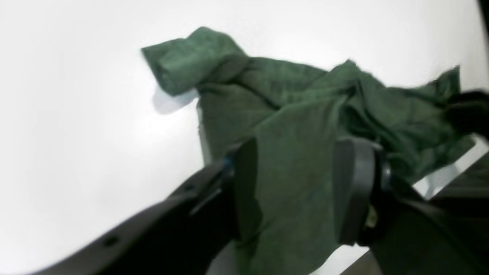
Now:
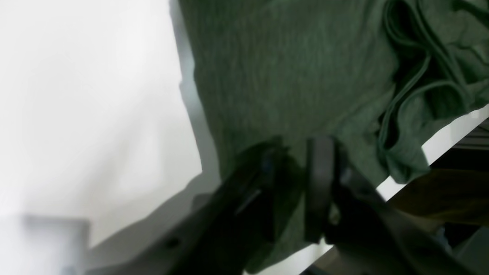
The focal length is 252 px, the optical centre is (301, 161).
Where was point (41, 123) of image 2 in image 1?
[131, 184]
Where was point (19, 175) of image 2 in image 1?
[115, 216]
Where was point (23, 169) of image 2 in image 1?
[118, 211]
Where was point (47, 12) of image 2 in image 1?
[142, 123]
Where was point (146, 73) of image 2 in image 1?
[191, 151]
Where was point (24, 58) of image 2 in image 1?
[127, 148]
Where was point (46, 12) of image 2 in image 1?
[141, 123]
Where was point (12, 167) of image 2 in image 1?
[112, 211]
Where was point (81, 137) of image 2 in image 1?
[152, 192]
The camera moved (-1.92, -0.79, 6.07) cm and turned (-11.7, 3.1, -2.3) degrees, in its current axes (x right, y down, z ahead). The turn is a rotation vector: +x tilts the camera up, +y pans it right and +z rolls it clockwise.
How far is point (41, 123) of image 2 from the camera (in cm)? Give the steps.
Same point in image 1: (131, 184)
Lens distortion: too large to triangulate
Depth ~ 9.3 cm
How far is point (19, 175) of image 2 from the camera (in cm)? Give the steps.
Same point in image 1: (115, 216)
Lens distortion: too large to triangulate
Depth ~ 9.3 cm
